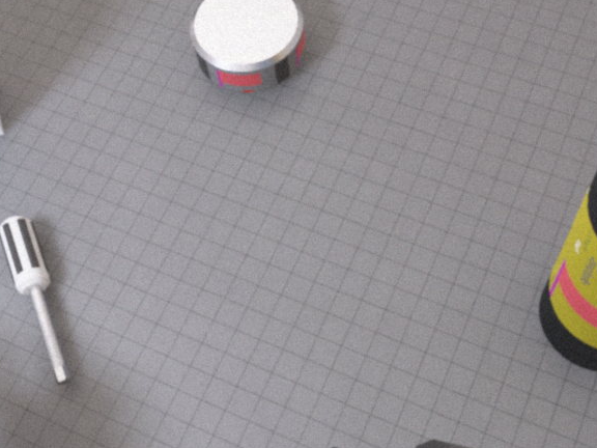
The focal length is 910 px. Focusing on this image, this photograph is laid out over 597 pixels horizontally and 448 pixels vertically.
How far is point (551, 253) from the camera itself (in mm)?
613

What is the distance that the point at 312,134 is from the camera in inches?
26.29

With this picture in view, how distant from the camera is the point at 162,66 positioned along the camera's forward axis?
0.704m

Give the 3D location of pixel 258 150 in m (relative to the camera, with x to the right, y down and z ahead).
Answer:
(-0.029, -0.053, 0.665)

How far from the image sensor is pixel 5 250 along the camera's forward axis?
62.5cm

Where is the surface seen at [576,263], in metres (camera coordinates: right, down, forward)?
(0.149, 0.021, 0.493)

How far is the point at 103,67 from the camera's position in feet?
2.323

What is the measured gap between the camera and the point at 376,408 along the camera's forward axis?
0.576 metres

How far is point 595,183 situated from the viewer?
1.467 ft

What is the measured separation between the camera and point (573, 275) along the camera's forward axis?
503 mm

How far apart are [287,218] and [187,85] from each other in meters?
0.140
